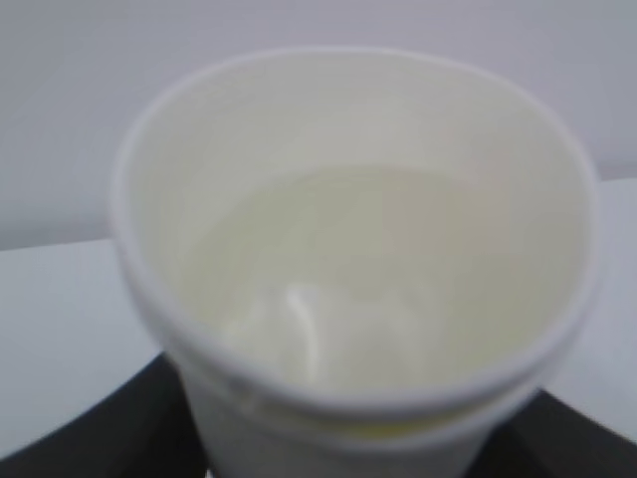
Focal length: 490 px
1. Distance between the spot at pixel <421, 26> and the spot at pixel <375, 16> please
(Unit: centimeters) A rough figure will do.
I get 3 cm.
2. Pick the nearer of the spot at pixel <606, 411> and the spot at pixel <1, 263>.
The spot at pixel <606, 411> is nearer the lens.
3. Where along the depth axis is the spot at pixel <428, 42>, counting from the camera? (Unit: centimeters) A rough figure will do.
It's roughly 28 cm from the lens.
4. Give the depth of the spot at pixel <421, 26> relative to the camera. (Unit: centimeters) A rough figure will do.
About 27 cm from the camera.
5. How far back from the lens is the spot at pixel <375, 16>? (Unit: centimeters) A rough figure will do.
It's roughly 27 cm from the lens.
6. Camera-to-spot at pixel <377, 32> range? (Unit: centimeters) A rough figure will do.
Close to 27 cm.
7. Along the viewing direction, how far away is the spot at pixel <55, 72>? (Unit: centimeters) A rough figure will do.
About 27 cm.
